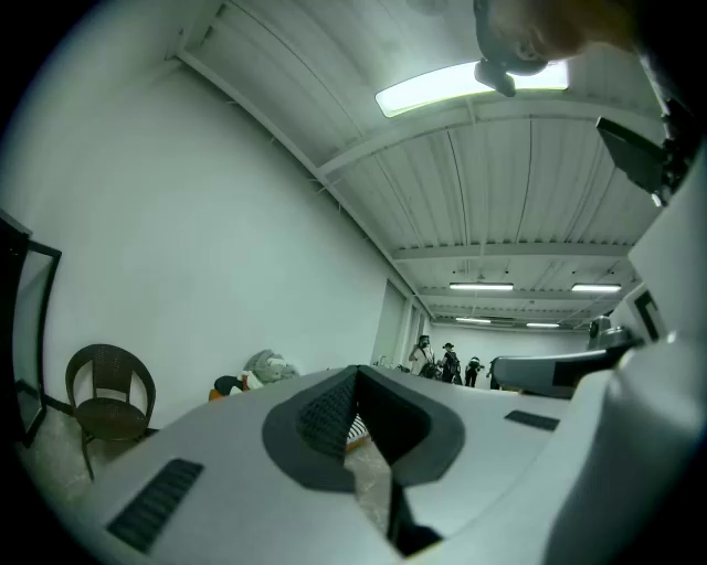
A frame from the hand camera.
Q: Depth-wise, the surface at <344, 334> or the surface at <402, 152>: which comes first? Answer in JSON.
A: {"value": "surface at <402, 152>"}
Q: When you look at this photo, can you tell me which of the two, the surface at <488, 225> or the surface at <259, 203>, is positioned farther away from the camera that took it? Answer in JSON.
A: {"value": "surface at <488, 225>"}
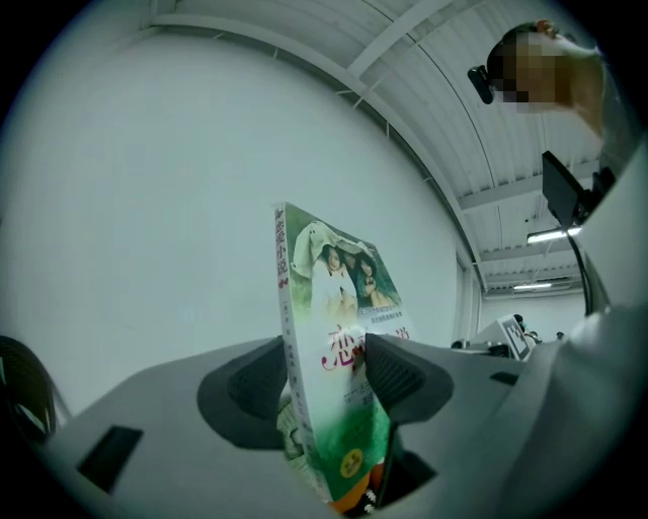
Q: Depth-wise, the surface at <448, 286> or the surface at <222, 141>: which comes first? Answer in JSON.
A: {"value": "surface at <222, 141>"}
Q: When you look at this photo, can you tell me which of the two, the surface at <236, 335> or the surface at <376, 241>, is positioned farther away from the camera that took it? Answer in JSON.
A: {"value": "surface at <376, 241>"}
